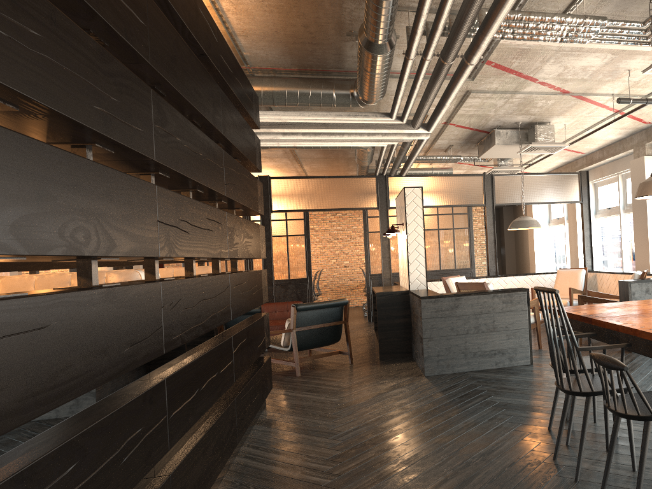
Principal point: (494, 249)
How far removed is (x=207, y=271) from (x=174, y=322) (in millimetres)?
2130

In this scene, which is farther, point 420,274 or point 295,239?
point 295,239

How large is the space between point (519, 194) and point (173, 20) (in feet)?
25.8

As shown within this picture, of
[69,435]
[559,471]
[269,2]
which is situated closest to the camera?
[69,435]

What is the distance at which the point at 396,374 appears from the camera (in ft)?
18.5

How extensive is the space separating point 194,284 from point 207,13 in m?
1.63

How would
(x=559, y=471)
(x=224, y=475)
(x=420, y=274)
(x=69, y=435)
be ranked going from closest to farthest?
(x=69, y=435)
(x=559, y=471)
(x=224, y=475)
(x=420, y=274)

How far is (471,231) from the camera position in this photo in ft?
36.0

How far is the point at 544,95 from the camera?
253 inches

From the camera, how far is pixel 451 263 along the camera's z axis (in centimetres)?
1087

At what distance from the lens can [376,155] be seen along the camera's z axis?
9518mm

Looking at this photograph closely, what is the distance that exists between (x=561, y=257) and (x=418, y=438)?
33.5 ft

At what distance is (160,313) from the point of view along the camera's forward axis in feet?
6.85

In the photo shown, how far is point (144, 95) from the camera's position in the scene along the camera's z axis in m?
2.04

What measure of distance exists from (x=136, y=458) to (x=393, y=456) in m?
1.73

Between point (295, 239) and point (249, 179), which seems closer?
point (249, 179)

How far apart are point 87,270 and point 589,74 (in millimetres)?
4982

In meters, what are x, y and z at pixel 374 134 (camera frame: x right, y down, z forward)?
(-1.45, -1.39, 6.42)

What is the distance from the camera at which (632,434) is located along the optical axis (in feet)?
9.57

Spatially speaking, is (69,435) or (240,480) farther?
(240,480)

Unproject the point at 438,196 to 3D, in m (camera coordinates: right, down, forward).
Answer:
(-1.03, -0.98, 9.76)

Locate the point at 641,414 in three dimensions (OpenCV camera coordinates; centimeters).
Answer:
(67, 75, 241)

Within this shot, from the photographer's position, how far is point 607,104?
6.95 m
